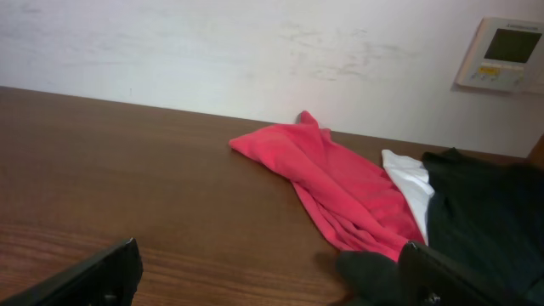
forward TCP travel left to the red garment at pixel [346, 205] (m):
0.225
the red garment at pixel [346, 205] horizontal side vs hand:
right
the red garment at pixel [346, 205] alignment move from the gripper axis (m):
right 0.098 / down 0.140
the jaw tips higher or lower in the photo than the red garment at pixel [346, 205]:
lower
